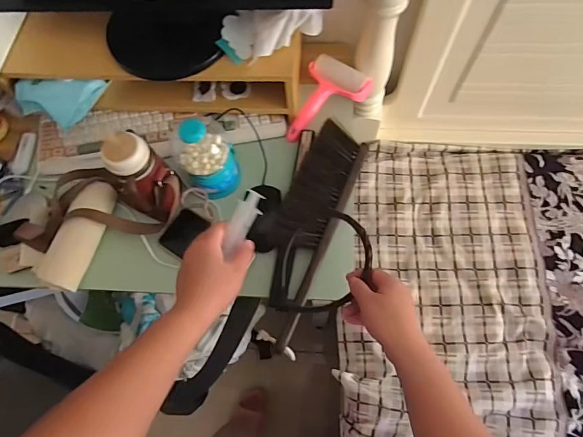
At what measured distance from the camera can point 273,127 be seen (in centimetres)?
66.4

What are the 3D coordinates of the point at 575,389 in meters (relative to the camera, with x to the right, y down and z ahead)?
(0.518, 0.312, 0.698)

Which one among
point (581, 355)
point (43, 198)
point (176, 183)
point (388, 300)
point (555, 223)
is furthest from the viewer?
point (555, 223)

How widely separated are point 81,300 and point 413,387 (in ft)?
2.336

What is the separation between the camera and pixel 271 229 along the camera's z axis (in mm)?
586

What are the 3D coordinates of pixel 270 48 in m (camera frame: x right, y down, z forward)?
(-0.031, -0.251, 0.566)

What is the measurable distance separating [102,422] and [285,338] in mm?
273

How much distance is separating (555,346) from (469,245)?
0.785 ft

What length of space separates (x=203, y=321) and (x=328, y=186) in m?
0.308

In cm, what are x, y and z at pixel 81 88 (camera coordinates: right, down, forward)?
(-33.5, -20.7, 61.1)

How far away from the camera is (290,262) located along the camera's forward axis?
1.959 feet

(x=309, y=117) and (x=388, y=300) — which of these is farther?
(x=309, y=117)

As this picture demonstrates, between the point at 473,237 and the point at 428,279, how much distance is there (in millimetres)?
134

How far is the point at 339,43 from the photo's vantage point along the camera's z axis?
2.286ft

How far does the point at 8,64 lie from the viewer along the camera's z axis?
2.003 ft

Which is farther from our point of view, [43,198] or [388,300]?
[43,198]

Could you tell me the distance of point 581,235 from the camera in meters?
0.792

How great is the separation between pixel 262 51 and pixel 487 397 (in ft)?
2.307

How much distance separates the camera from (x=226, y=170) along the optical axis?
609 millimetres

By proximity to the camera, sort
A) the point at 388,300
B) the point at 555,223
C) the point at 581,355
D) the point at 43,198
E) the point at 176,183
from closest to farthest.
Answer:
the point at 388,300
the point at 176,183
the point at 43,198
the point at 581,355
the point at 555,223

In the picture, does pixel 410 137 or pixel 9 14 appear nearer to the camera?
pixel 9 14

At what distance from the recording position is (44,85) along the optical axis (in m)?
0.608

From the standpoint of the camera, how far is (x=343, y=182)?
1.986ft
